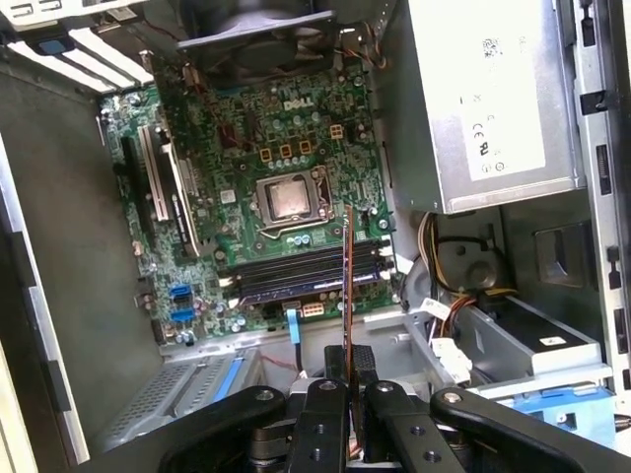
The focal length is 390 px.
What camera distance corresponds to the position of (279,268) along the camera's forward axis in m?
0.366

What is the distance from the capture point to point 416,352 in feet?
1.173

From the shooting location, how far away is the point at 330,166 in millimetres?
360

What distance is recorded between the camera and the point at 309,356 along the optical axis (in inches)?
15.67

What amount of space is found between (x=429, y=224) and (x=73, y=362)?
303mm

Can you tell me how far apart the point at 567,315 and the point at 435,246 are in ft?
0.419

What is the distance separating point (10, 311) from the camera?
21.9 centimetres

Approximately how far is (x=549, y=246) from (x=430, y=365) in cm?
11.8

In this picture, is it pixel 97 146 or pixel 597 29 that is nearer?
pixel 597 29

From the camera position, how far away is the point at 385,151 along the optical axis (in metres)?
0.363

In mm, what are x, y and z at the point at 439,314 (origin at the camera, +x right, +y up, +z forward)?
(110, -66, 348)

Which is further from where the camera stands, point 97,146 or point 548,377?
point 97,146

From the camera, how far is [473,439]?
0.100m

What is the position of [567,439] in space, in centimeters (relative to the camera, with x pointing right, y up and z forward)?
(5.6, -4.4, 8.6)

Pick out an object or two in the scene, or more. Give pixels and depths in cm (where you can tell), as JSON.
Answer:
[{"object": "stick", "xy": [347, 286]}, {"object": "square processor socket", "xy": [293, 197], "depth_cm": 35.9}]

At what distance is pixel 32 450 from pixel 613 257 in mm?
350

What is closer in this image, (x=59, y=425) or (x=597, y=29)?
(x=597, y=29)

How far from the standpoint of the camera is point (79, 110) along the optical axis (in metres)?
0.333
